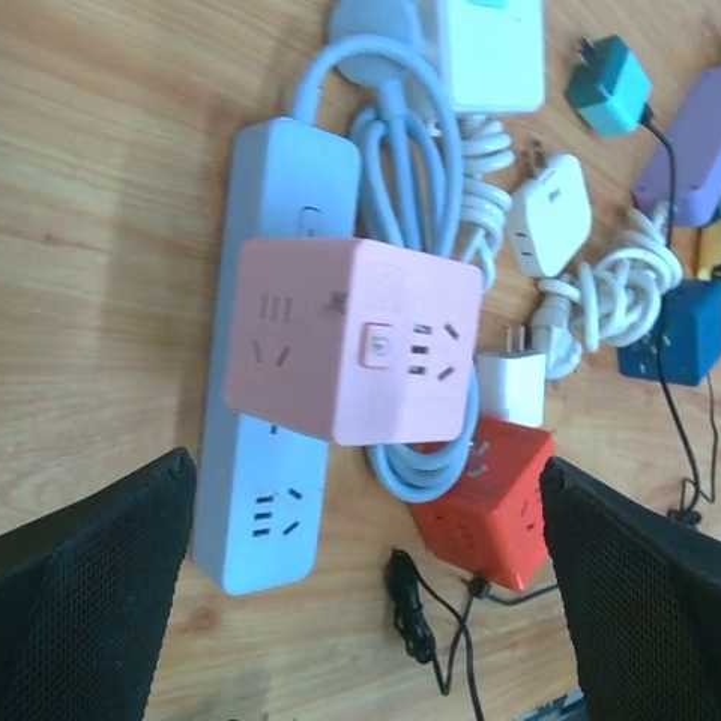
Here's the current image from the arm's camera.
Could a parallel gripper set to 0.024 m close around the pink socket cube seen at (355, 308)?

No

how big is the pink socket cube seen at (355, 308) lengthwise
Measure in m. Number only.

0.080

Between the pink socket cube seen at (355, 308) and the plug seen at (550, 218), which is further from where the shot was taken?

plug

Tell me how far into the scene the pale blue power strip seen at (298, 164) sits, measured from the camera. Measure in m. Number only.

0.230

